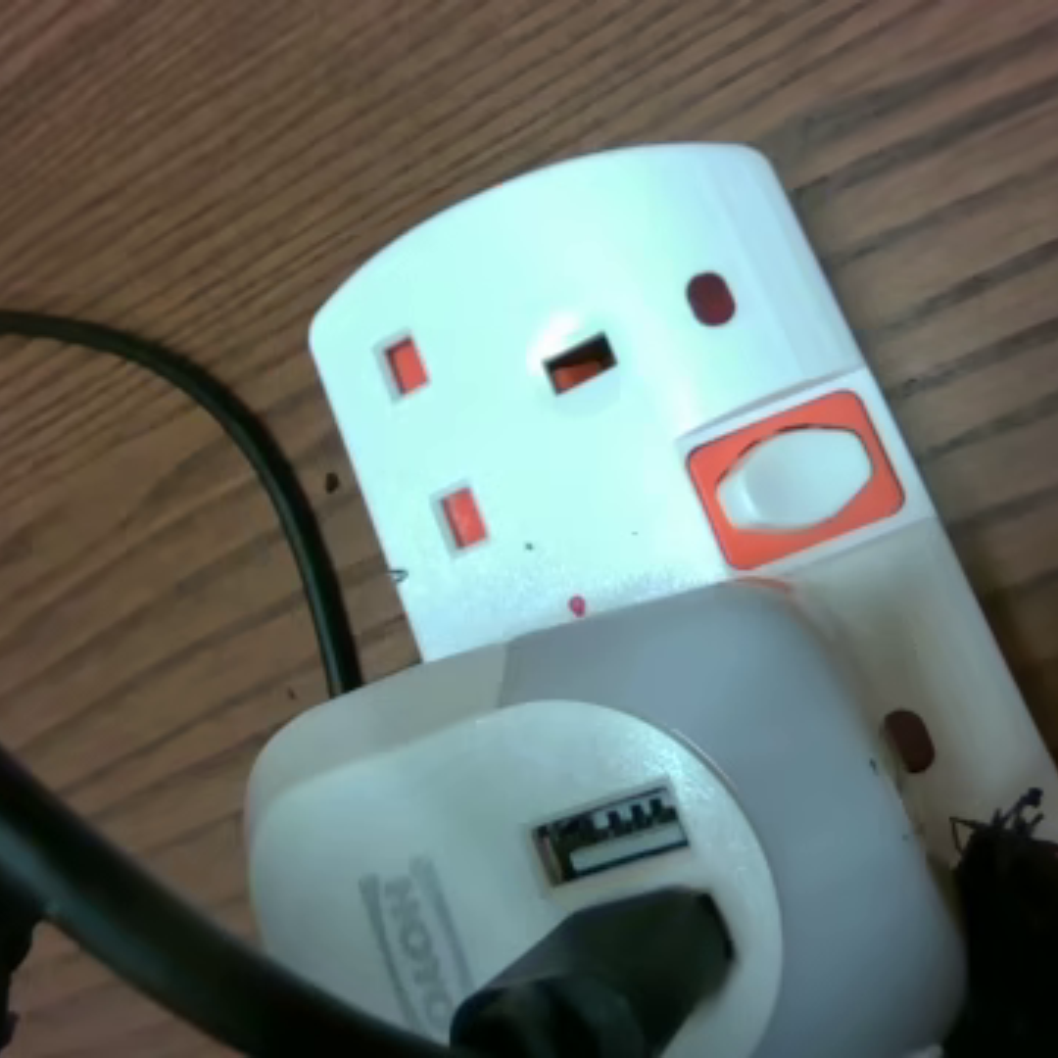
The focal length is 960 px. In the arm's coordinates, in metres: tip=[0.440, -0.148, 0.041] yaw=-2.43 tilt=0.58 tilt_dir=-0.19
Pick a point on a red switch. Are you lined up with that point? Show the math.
Red switch: at (789, 489)
Spot straight below the gripper: (491, 875)
Error right in the image ≈ 0.025 m
Error up in the image ≈ 0.039 m
Image right, in the arm's axes = (cos(yaw), sin(yaw)) = (cos(-2.43), sin(-2.43)) = (-0.757, -0.653)
Image up, in the arm's axes = (-sin(yaw), cos(yaw)) = (0.653, -0.757)
Move = error right × image right + error up × image up = 0.025 × (-0.757, -0.653) + 0.039 × (0.653, -0.757) = (0.007, -0.046) m
New position = tip + move = (0.440, -0.148) + (0.007, -0.046) = (0.447, -0.194) m
Distance to move = √(0.007² + (-0.046)²) = 0.047 m
Lined up (within 0.02 m)? 0.047 ≥ 0.02, so no
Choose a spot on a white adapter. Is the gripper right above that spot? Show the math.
White adapter: at (592, 824)
Spot straight below the gripper: (491, 875)
Error right in the image ≈ 0.013 m
Error up in the image ≈ 0.009 m
Image right, in the arm's axes = (cos(yaw), sin(yaw)) = (cos(-2.43), sin(-2.43)) = (-0.757, -0.653)
Image up, in the arm's axes = (-sin(yaw), cos(yaw)) = (0.653, -0.757)
Move = error right × image right + error up × image up = 0.013 × (-0.757, -0.653) + 0.009 × (0.653, -0.757) = (-0.004, -0.015) m
New position = tip + move = (0.440, -0.148) + (-0.004, -0.015) = (0.436, -0.163) m
Distance to move = √((-0.004)² + (-0.015)²) = 0.016 m
Lined up (within 0.02 m)? 0.016 < 0.02, so yes
